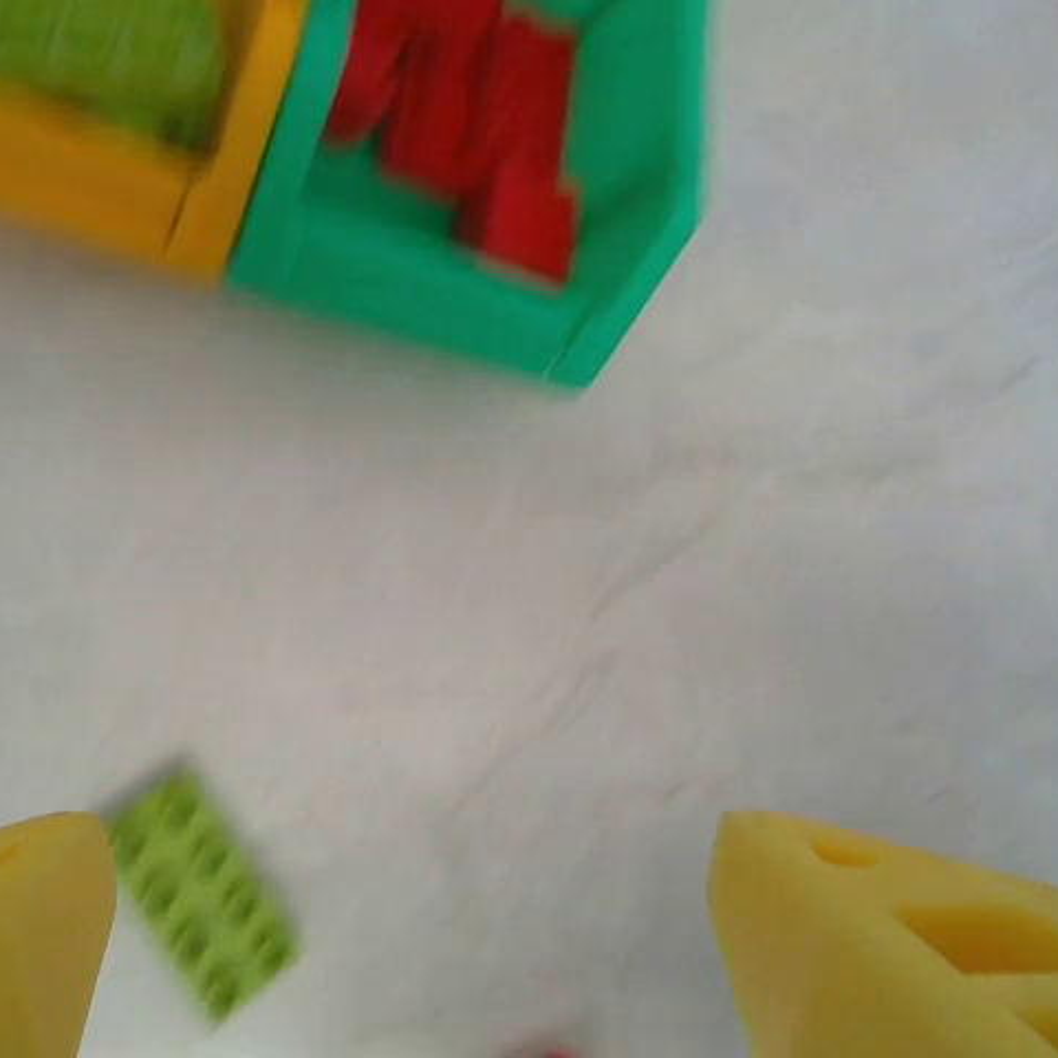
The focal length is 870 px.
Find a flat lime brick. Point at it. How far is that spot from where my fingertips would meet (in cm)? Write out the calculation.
Where the fingertips would meet: at (411, 859), depth ≈ 9.3 cm
Flat lime brick: at (201, 893), depth ≈ 23.8 cm
Ahead = object depth - fingertip depth = 23.8 - 9.3 = 14.5 cm
Right of the fingertips ≈ -5.7 cm
Down from the fingertips ≈ 6.5 cm
Total distance = √(ahead² + right² + down²) = √(14.5² + (-5.7)² + 6.5²) = 16.9 cm
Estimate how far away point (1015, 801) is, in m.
0.39
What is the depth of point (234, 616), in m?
0.26
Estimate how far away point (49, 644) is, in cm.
23.9
